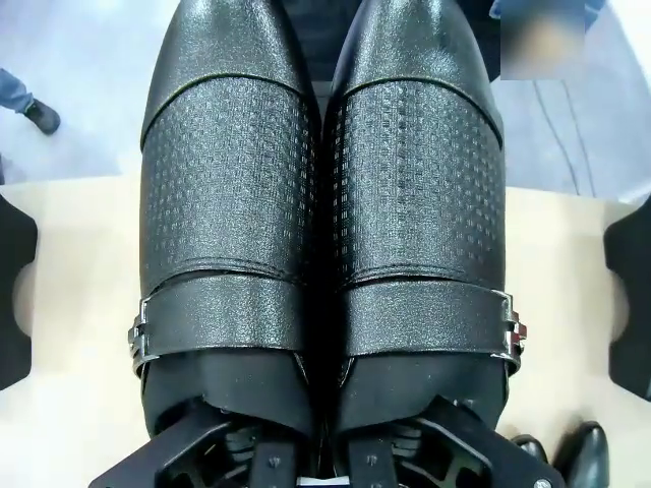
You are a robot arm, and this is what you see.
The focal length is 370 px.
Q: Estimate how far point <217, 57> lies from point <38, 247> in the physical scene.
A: 0.336m
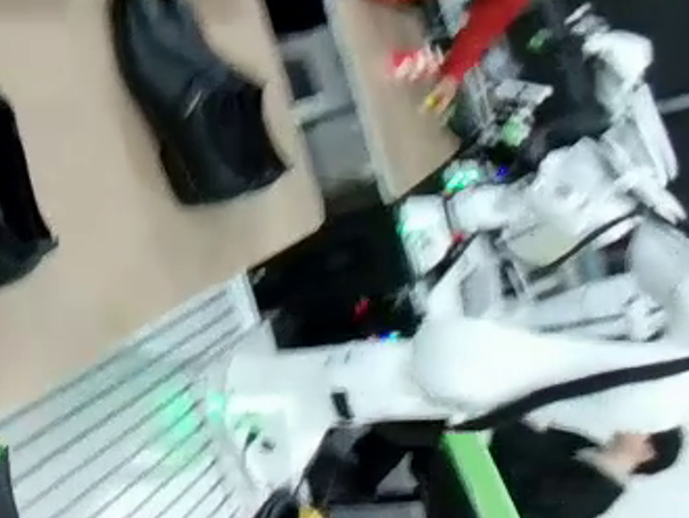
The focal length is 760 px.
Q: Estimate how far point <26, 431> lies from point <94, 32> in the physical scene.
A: 0.423m
